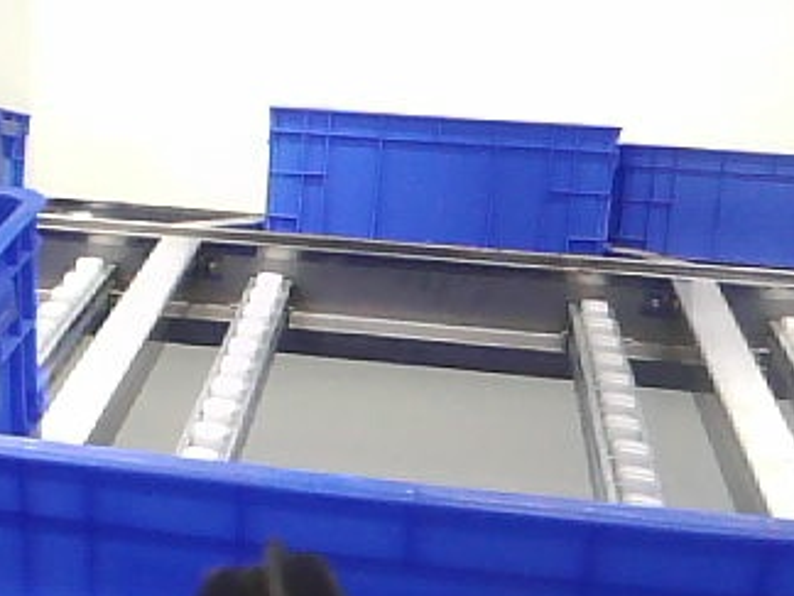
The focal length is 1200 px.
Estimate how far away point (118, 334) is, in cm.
95.1
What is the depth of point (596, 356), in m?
0.987
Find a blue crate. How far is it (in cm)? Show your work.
Position in the image: (442, 180)
Opposite edges: (271, 171), (611, 191)
Apparent size = √((611 − 271)² + (191 − 171)²) = 341 px
True size ≈ 39.8 cm
Depth = focal length × true size ÷ apparent size = 1200 × 39.8 ÷ 341 = 140.1 cm
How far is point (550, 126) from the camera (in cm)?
138.8
